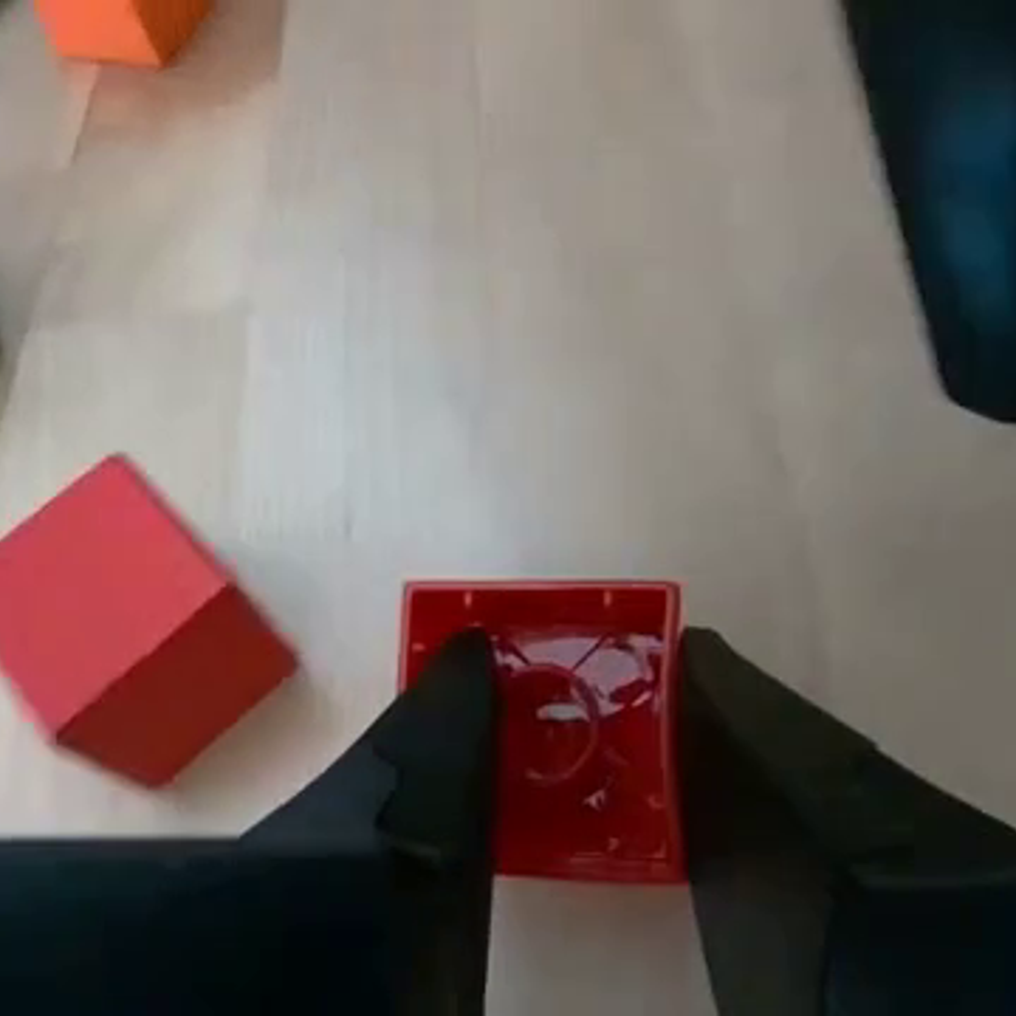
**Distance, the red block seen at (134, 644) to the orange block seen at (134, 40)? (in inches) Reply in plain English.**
Straight-line distance, the red block seen at (134, 644) to the orange block seen at (134, 40): 6.7 in.

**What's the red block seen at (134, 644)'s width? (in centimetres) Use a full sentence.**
The red block seen at (134, 644) is approximately 2.8 cm in width.

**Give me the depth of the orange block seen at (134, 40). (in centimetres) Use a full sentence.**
The orange block seen at (134, 40) has a depth from the camera of 21.6 cm.

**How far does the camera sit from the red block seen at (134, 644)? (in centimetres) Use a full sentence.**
The depth of the red block seen at (134, 644) is 11.3 cm.

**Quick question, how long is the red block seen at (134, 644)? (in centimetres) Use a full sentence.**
The longest side of the red block seen at (134, 644) is approximately 4.1 cm.

